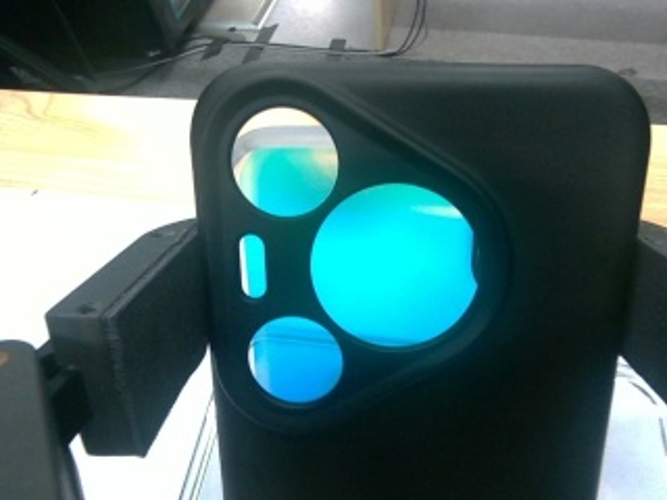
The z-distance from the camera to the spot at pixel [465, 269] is 8.1cm.
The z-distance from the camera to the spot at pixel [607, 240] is 7.6cm.
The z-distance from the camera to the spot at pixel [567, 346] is 8.2cm.
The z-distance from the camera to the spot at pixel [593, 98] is 7.0cm.
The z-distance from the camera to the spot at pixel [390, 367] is 8.7cm.
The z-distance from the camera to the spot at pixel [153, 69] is 146.4cm.
